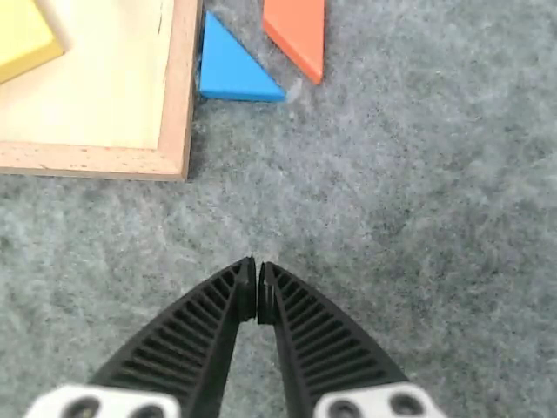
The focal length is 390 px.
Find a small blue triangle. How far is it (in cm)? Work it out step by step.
Pixel: (232, 76)
Edges: (203, 95), (248, 53)
Size in the image = √((248 - 203)² + (95 - 53)²) = 62 px
True size ≈ 2.5 cm
Depth = focal length · true size / size in the image = 390 · 2.5 / 62 = 15.7 cm
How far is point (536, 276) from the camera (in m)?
0.153
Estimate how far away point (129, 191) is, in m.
0.149
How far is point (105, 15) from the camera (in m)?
0.163
